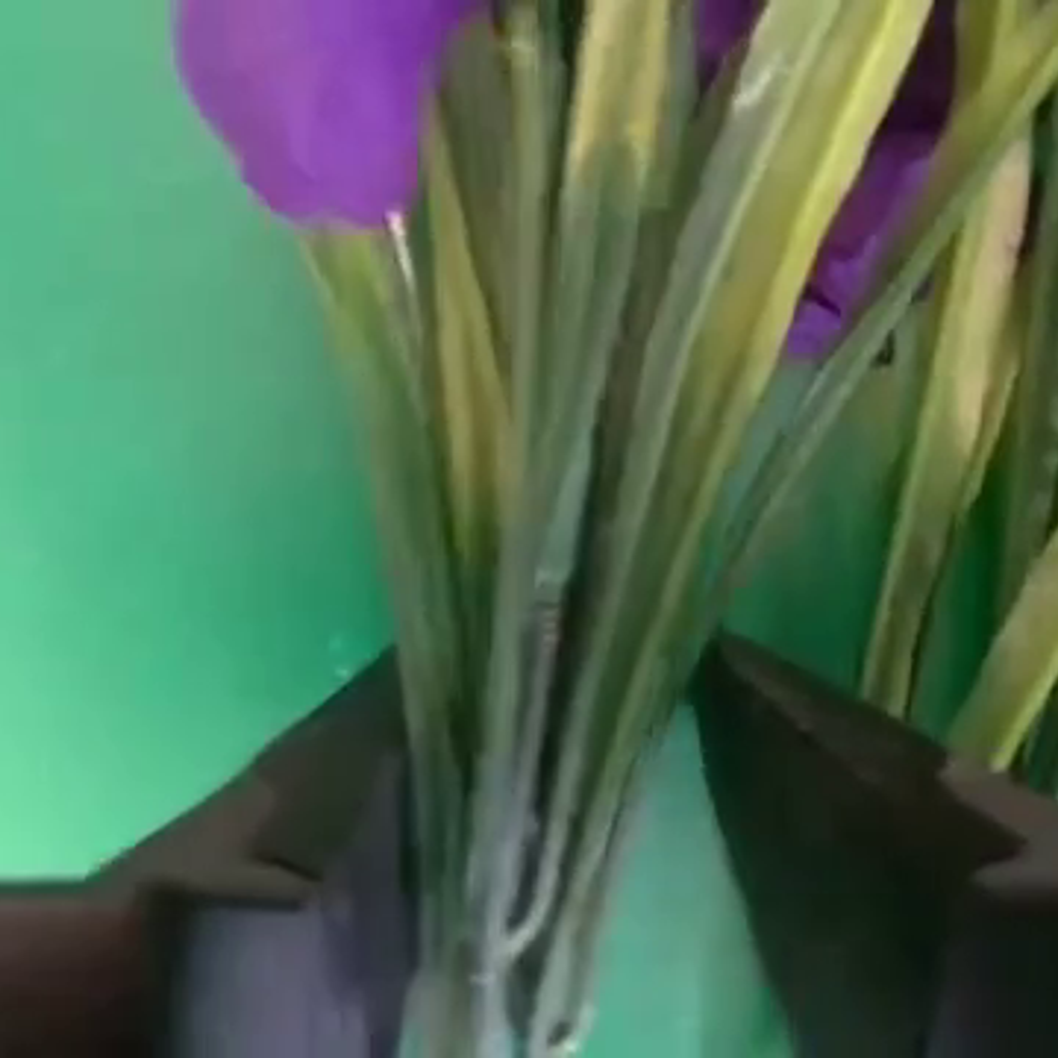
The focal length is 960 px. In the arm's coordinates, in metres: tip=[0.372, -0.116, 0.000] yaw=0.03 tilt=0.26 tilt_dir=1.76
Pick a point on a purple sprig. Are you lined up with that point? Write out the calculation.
Purple sprig: pixel (586, 442)
Going straight down, the gripper lands at: (553, 689)
Error right in the image ≈ 0.001 m
Error up in the image ≈ 0.029 m
Image right, in the arm's axes = (cos(yaw), sin(yaw)) = (cos(0.03), sin(0.03)) = (1.000, 0.030)
Image up, in the arm's axes = (-sin(yaw), cos(yaw)) = (-0.030, 1.000)
Move = error right × image right + error up × image up = 0.001 × (1.000, 0.030) + 0.029 × (-0.030, 1.000) = (0.000, 0.029) m
Target = tip + move = (0.372, -0.116) + (0.000, 0.029) = (0.372, -0.087) m
Length of the move = √(0.000² + 0.029²) = 0.029 m
Lined up (within 0.02 m)? 0.029 ≥ 0.02, so no
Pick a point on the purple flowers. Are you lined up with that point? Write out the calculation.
Purple flowers: pixel (703, 442)
Going straight down, the gripper lands at: (553, 689)
Error right in the image ≈ 0.012 m
Error up in the image ≈ 0.029 m
Image right, in the arm's axes = (cos(yaw), sin(yaw)) = (cos(0.03), sin(0.03)) = (1.000, 0.030)
Image up, in the arm's axes = (-sin(yaw), cos(yaw)) = (-0.030, 1.000)
Move = error right × image right + error up × image up = 0.012 × (1.000, 0.030) + 0.029 × (-0.030, 1.000) = (0.011, 0.029) m
Target = tip + move = (0.372, -0.116) + (0.011, 0.029) = (0.383, -0.087) m
Length of the move = √(0.011² + 0.029²) = 0.031 m
Lined up (within 0.02 m)? 0.031 ≥ 0.02, so no
